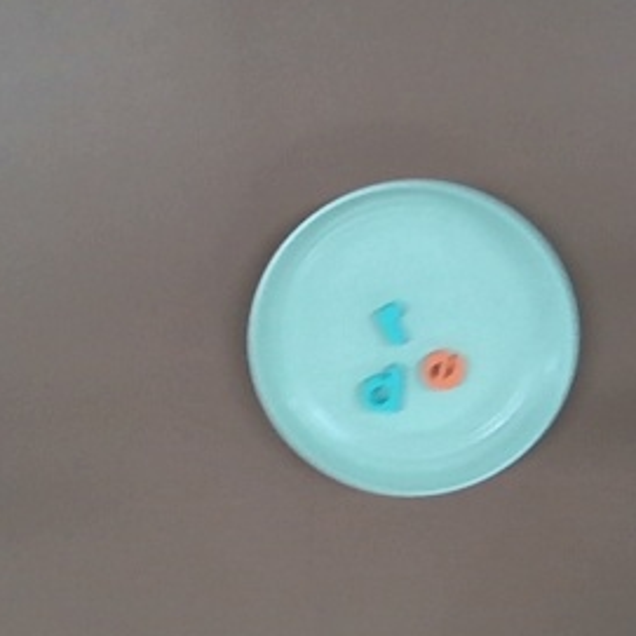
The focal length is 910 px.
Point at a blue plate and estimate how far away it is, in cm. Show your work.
Location: (416, 325)
Edge pixels: (249, 337), (578, 337)
Span in pixels = 578 − 249 = 329 px
True span ≈ 19.9 cm
Distance from the camera = focal length × true span ÷ span in pixels = 910 × 19.9 ÷ 329 = 55.0 cm
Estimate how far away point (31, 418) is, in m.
0.608
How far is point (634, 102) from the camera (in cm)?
52.9
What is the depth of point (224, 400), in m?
0.597
